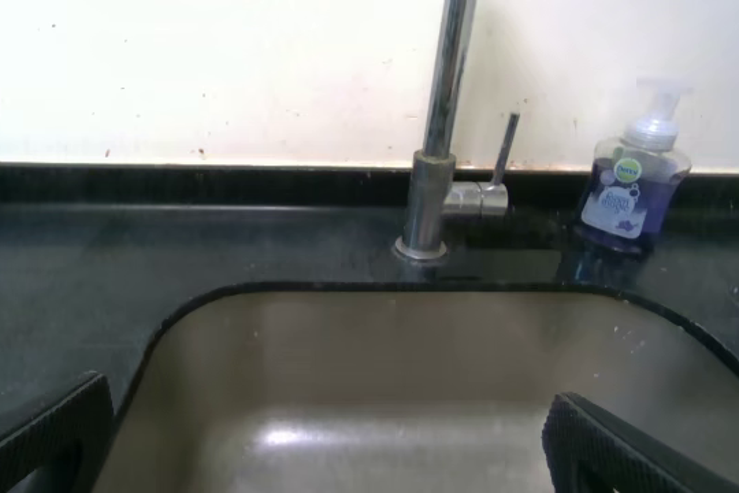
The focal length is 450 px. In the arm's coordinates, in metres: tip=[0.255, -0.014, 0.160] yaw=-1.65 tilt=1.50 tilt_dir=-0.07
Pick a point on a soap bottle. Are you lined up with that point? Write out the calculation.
Soap bottle: pixel (638, 169)
Spot straight below the gripper: below the picture
Error right in the picture ≈ 0.275 m
Error up in the picture ≈ 0.326 m
Picture right, in the arm's axes = (cos(yaw), sin(yaw)) = (cos(-1.65), sin(-1.65)) = (-0.079, -0.997)
Picture up, in the arm's axes = (-sin(yaw), cos(yaw)) = (0.997, -0.079)
Move = error right × picture right + error up × picture up = 0.275 × (-0.079, -0.997) + 0.326 × (0.997, -0.079) = (0.303, -0.300) m
Goal = tip + move = (0.255, -0.014) + (0.303, -0.300) = (0.558, -0.314) m
Length of the move = √(0.303² + (-0.300)²) = 0.426 m
Lined up (within 0.02 m)? 0.426 ≥ 0.02, so no
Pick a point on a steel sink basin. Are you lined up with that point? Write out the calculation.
Steel sink basin: pixel (374, 392)
Spot straight below the gripper: below the picture
Error right in the picture ≈ 0.039 m
Error up in the picture ≈ 0.245 m
Picture right, in the arm's axes = (cos(yaw), sin(yaw)) = (cos(-1.65), sin(-1.65)) = (-0.079, -0.997)
Picture up, in the arm's axes = (-sin(yaw), cos(yaw)) = (0.997, -0.079)
Move = error right × picture right + error up × picture up = 0.039 × (-0.079, -0.997) + 0.245 × (0.997, -0.079) = (0.241, -0.058) m
Goal = tip + move = (0.255, -0.014) + (0.241, -0.058) = (0.496, -0.072) m
Length of the move = √(0.241² + (-0.058)²) = 0.248 m
Lined up (within 0.02 m)? 0.248 ≥ 0.02, so no
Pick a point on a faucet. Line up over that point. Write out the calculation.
Faucet: pixel (441, 197)
Spot straight below the gripper: below the picture
Error right in the picture ≈ 0.091 m
Error up in the picture ≈ 0.294 m
Picture right, in the arm's axes = (cos(yaw), sin(yaw)) = (cos(-1.65), sin(-1.65)) = (-0.079, -0.997)
Picture up, in the arm's axes = (-sin(yaw), cos(yaw)) = (0.997, -0.079)
Move = error right × picture right + error up × picture up = 0.091 × (-0.079, -0.997) + 0.294 × (0.997, -0.079) = (0.286, -0.114) m
Goal = tip + move = (0.255, -0.014) + (0.286, -0.114) = (0.541, -0.128) m
Length of the move = √(0.286² + (-0.114)²) = 0.308 m
Lined up already (within 0.02 m)? 0.308 ≥ 0.02, so no
